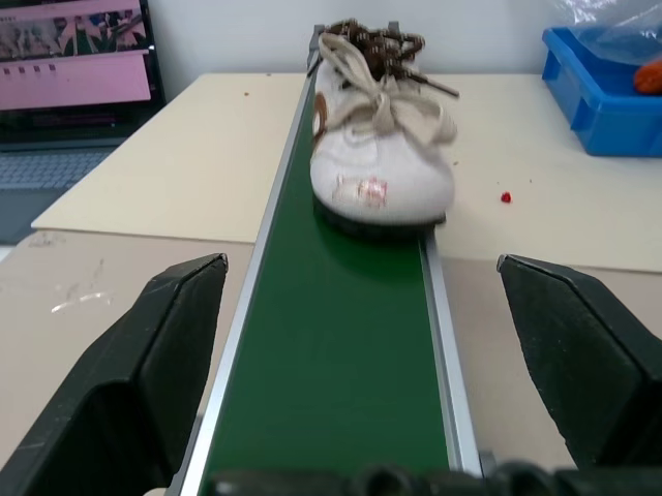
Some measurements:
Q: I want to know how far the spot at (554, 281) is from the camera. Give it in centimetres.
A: The spot at (554, 281) sits about 7.9 cm away.
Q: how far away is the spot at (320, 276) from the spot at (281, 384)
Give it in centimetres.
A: That's roughly 5.9 cm.
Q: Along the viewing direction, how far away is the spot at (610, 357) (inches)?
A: 2.5 in or so.
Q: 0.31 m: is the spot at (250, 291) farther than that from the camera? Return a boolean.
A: False
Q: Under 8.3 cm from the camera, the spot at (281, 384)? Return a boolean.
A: False
